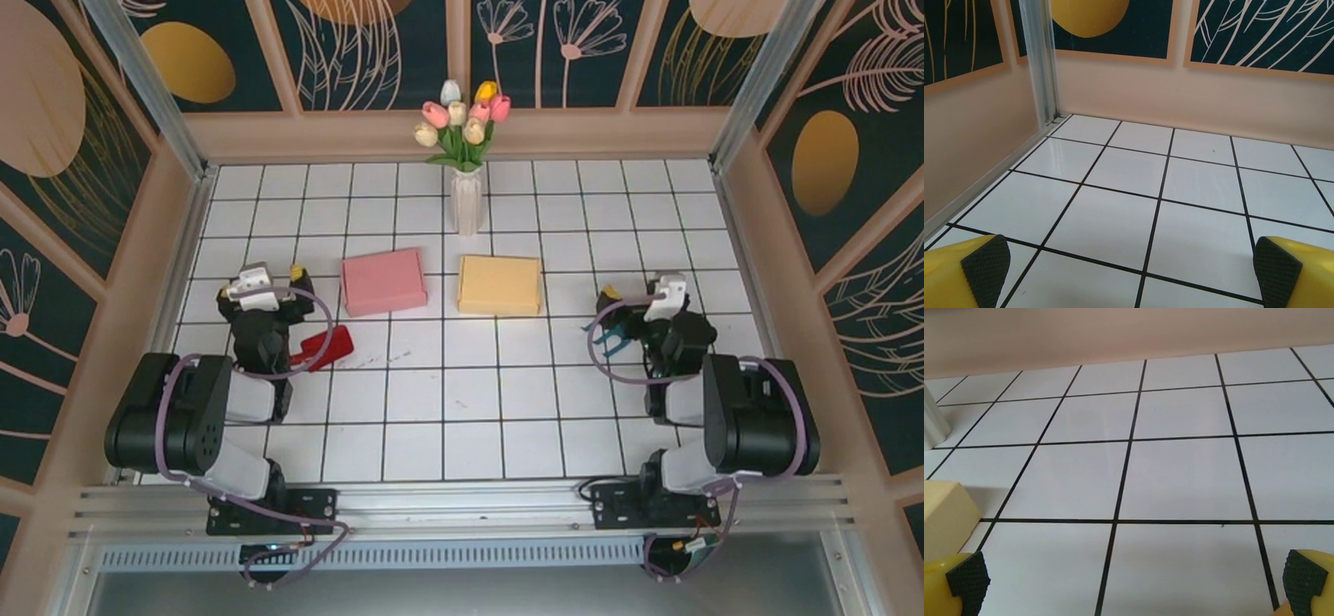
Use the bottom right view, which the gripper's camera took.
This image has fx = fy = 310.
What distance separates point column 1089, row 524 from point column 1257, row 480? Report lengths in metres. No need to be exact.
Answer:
0.13 m
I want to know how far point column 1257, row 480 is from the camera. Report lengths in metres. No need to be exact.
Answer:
0.24 m
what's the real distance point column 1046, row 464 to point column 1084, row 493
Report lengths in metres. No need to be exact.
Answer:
0.06 m
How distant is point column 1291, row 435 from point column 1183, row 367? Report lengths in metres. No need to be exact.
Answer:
0.18 m
